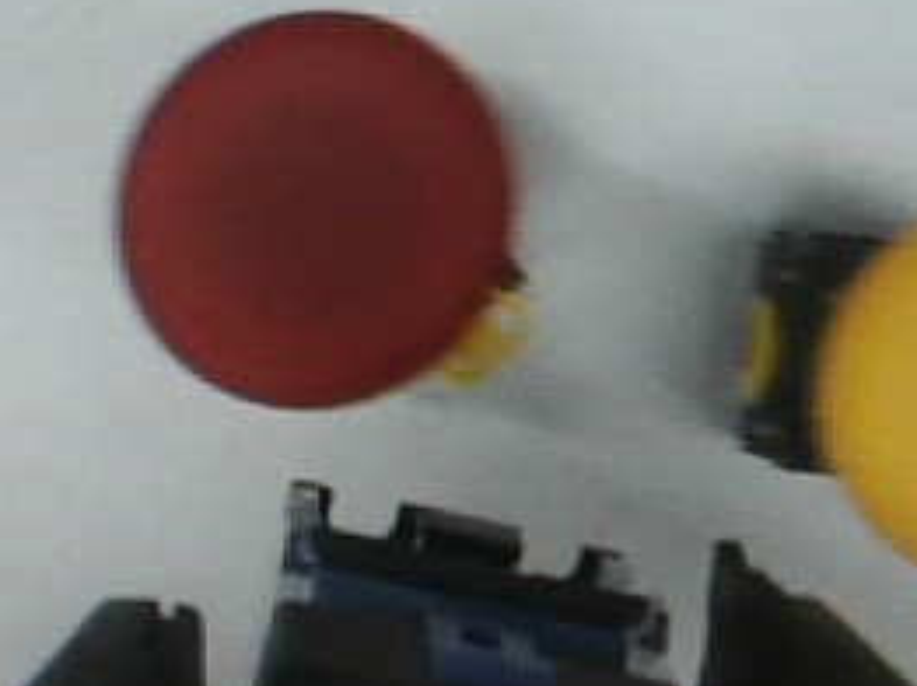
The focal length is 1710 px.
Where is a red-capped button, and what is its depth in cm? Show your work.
Location: (316, 197)
Edges: (120, 208), (512, 208)
Apparent span = 512 - 120 = 392 px
True span ~ 3.7 cm
Depth = focal length * true span / apparent span = 1710 * 3.7 / 392 = 16.1 cm
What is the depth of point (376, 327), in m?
0.160
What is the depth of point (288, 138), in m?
0.159
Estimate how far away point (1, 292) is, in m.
0.236
